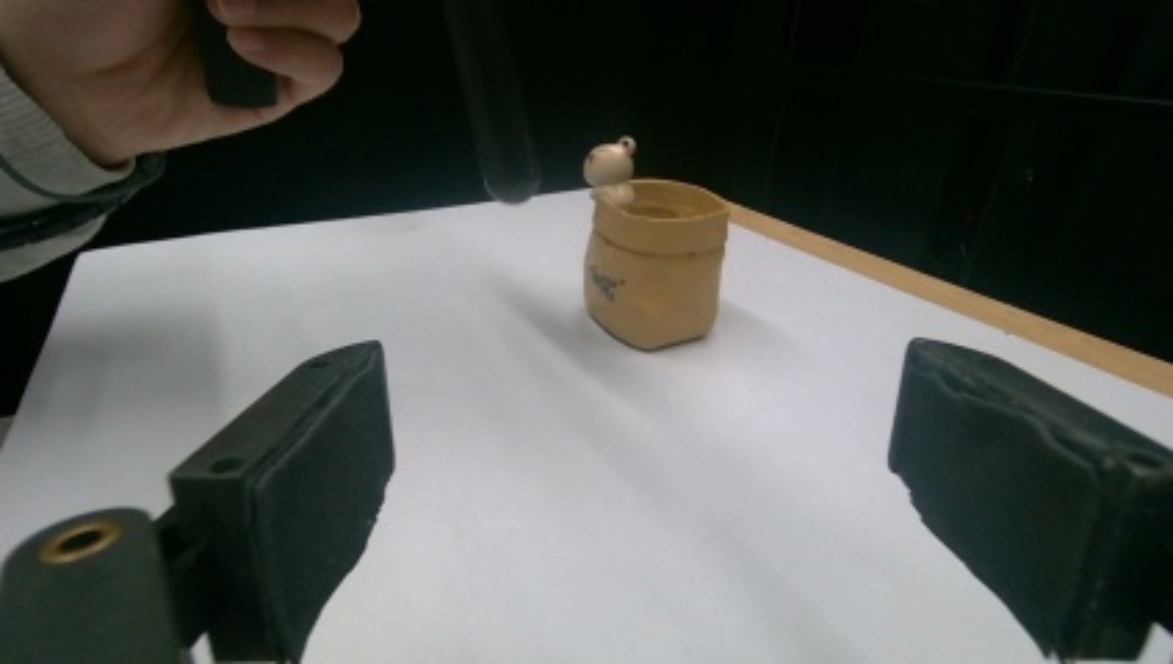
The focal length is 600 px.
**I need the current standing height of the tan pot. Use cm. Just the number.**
7.5

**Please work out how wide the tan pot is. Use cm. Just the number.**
7.4

